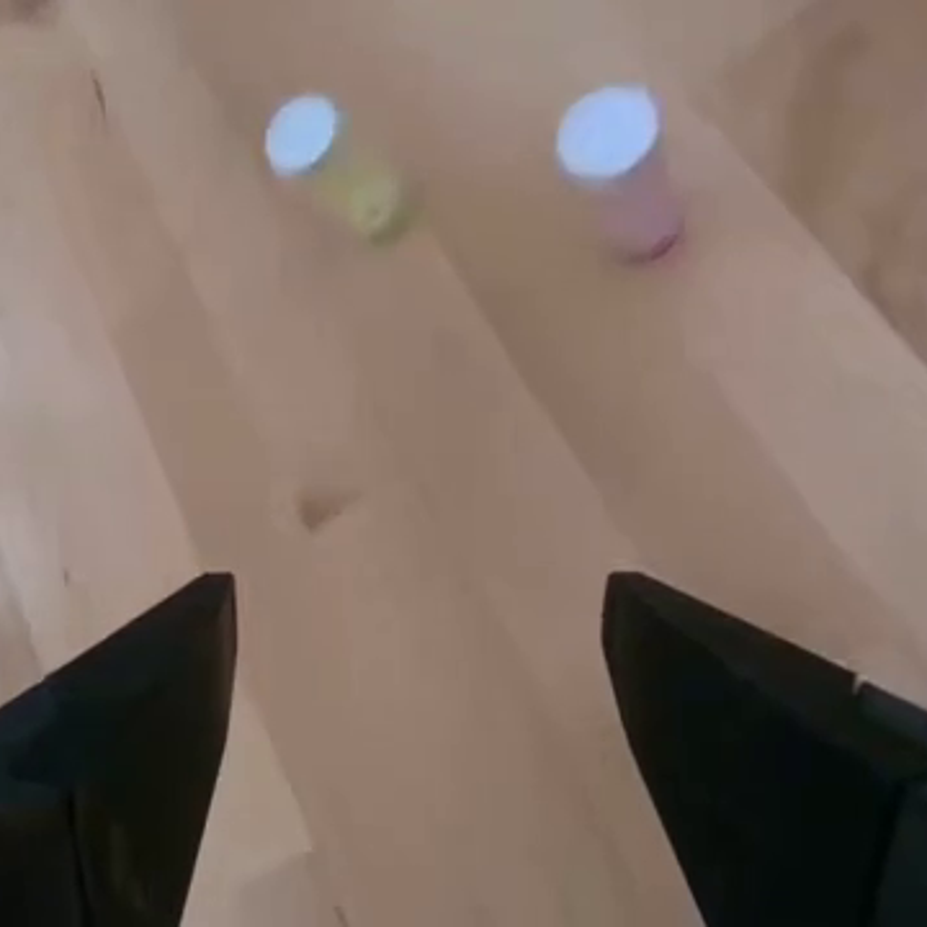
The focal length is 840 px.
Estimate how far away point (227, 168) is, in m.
0.36
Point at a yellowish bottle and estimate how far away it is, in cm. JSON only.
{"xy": [315, 158], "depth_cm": 25.8}
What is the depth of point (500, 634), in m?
0.27
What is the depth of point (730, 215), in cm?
25.7
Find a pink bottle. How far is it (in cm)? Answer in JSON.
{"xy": [614, 163], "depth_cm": 21.3}
